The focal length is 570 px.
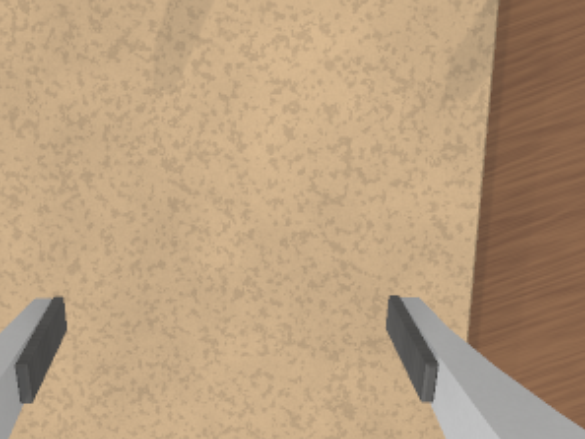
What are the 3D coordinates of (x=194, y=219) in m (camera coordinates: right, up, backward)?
(-0.030, 0.000, -0.168)

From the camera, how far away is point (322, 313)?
0.584 ft

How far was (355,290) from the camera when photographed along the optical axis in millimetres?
178

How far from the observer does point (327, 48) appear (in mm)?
162

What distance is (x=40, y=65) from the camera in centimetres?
15.5

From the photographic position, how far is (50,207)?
0.16 meters

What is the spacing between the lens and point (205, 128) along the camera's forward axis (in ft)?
0.54

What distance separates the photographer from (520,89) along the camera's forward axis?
0.19m

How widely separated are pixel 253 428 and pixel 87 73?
0.398ft

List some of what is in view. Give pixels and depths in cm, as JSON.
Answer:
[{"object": "box", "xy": [211, 184], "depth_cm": 16.7}]

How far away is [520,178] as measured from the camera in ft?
0.65

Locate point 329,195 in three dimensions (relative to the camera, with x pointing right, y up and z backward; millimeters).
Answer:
(11, 7, -171)
